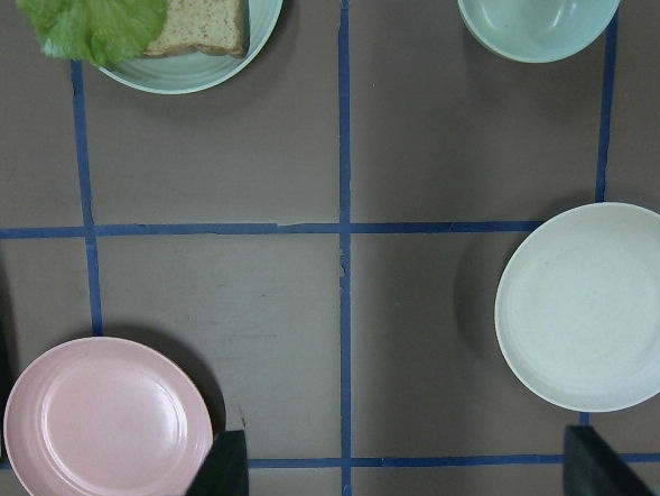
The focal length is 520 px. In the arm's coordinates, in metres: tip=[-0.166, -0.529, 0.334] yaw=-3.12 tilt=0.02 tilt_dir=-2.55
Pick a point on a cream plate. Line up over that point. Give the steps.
Cream plate: pixel (603, 306)
Spot straight below the gripper: (370, 277)
Error right in the image ≈ 0.225 m
Error up in the image ≈ -0.035 m
Image right, in the arm's axes = (cos(yaw), sin(yaw)) = (cos(-3.12), sin(-3.12)) = (-1.000, -0.022)
Image up, in the arm's axes = (-sin(yaw), cos(yaw)) = (0.022, -1.000)
Move = error right × image right + error up × image up = 0.225 × (-1.000, -0.022) + (-0.035) × (0.022, -1.000) = (-0.226, 0.030) m
New position = tip + move = (-0.166, -0.529) + (-0.226, 0.030) = (-0.392, -0.499) m
Distance to move = √((-0.226)² + 0.030²) = 0.228 m
Lined up already (within 0.02 m)? 0.228 ≥ 0.02, so no
